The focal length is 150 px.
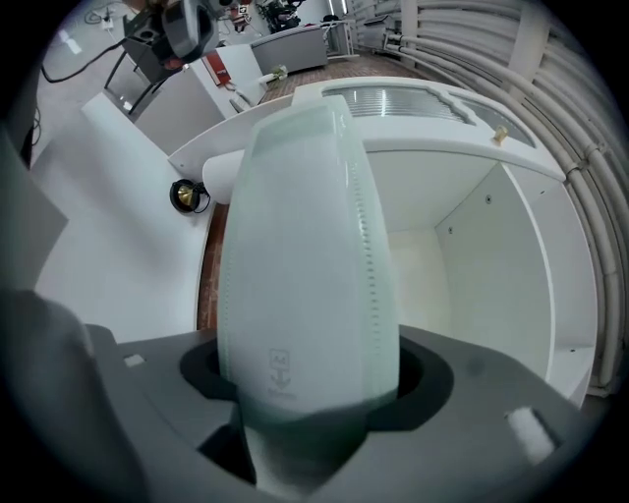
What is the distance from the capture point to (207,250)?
21.06 inches

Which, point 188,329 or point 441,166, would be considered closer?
point 441,166

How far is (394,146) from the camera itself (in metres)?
0.14

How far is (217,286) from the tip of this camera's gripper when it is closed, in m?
0.53

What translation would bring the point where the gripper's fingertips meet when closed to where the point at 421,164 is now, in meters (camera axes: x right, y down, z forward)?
(0.146, -0.162, 0.046)

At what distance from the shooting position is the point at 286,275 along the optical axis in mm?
68

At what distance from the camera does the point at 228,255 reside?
0.259 feet

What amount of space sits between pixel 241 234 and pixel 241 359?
0.07m

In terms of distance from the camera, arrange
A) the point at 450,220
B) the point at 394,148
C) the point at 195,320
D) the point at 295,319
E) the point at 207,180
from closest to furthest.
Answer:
1. the point at 295,319
2. the point at 394,148
3. the point at 450,220
4. the point at 207,180
5. the point at 195,320

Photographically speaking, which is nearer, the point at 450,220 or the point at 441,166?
the point at 441,166

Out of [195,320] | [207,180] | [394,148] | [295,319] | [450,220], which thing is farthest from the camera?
[195,320]

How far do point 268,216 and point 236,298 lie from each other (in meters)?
0.05

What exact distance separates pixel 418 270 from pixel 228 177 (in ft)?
1.74

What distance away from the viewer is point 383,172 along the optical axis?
17.3 centimetres

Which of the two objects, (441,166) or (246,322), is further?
(441,166)

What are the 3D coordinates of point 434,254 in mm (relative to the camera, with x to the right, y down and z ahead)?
(287, 16, 296)

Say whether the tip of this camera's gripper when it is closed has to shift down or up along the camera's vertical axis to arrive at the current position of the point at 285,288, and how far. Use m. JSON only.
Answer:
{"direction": "up", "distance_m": 0.034}

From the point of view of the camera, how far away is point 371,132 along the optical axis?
12.9 cm

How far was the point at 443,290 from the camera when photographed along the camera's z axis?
0.27m

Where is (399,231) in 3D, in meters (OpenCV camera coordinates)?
(0.208, -0.042, 0.332)

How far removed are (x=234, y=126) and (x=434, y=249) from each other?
62.0cm

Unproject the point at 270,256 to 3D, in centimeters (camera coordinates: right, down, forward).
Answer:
(-2.2, 0.4, 7.2)

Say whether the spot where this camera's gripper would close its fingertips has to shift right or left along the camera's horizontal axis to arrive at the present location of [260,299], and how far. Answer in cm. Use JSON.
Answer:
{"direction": "left", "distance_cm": 1.9}

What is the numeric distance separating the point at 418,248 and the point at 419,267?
0.157 feet

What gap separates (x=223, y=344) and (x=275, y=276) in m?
0.05

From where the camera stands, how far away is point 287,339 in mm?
60

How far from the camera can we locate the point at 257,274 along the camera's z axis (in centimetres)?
7.1
